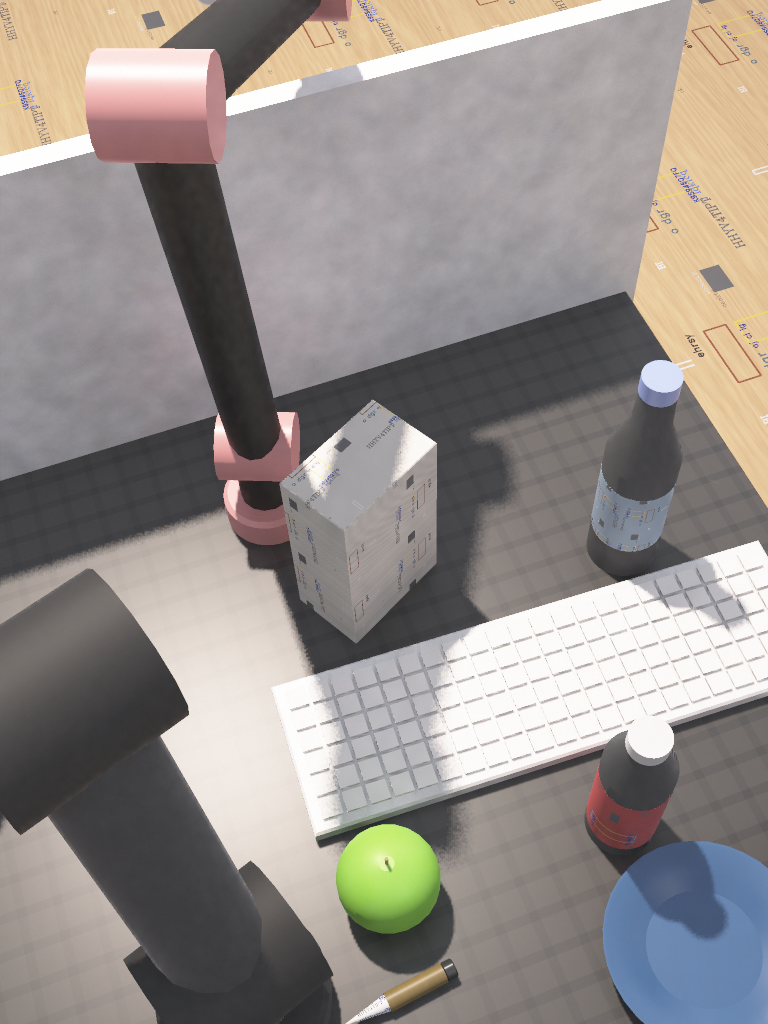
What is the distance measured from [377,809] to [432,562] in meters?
0.226

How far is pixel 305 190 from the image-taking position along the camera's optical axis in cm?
99.0

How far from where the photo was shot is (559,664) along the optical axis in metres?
0.998

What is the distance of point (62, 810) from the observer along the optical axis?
2.065ft

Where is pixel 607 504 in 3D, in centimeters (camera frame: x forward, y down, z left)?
(99.1, -0.6, -17.9)

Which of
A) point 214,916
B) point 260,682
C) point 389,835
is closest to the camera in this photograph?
point 214,916

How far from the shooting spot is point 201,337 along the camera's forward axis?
32.96 inches

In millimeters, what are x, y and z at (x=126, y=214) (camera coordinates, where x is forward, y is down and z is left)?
(946, -228, 197)

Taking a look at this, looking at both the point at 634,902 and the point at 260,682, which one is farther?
the point at 260,682

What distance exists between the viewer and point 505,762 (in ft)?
3.139

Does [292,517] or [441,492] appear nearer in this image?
[292,517]

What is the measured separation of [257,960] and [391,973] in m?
0.161

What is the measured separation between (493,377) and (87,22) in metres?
2.038

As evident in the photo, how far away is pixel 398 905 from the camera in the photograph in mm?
854

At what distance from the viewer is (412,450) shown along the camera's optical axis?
0.923 metres

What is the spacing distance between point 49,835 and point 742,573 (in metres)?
0.600

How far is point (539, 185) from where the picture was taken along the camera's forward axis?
107.9cm
